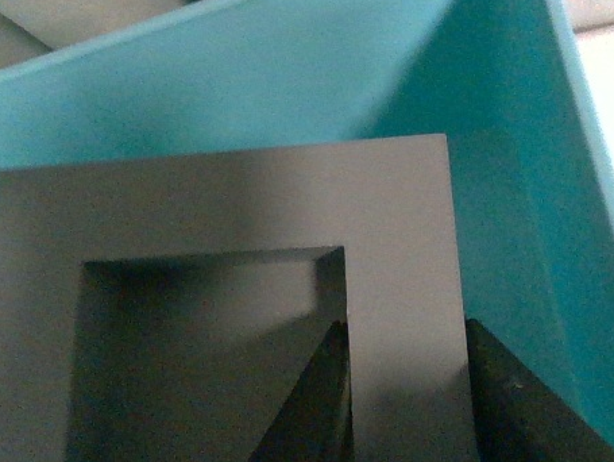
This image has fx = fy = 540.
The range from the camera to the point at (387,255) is 9.0 cm.
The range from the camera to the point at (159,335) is 11.0 cm.
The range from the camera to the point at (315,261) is 10.7 cm.
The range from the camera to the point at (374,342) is 8.7 cm.
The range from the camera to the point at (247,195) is 9.6 cm.
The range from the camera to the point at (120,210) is 9.9 cm.
